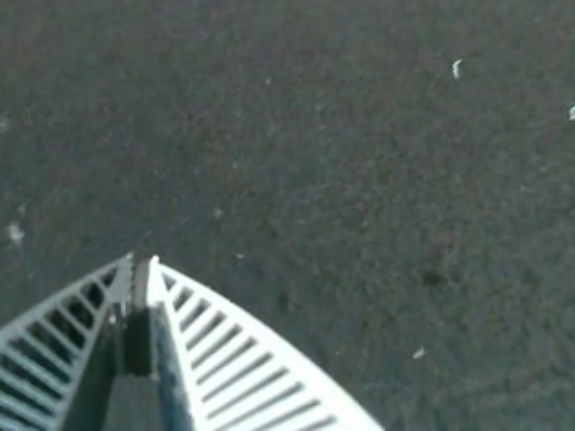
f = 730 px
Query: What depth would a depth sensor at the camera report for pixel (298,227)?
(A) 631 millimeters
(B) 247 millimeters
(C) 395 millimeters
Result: B
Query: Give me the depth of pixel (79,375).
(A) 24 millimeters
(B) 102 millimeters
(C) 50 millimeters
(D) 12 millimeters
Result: B
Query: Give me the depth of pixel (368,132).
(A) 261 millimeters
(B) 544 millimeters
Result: A
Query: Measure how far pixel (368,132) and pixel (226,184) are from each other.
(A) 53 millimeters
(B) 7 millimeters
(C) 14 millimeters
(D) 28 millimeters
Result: A
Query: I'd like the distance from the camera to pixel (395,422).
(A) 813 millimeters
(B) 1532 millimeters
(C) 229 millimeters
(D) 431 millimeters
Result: C
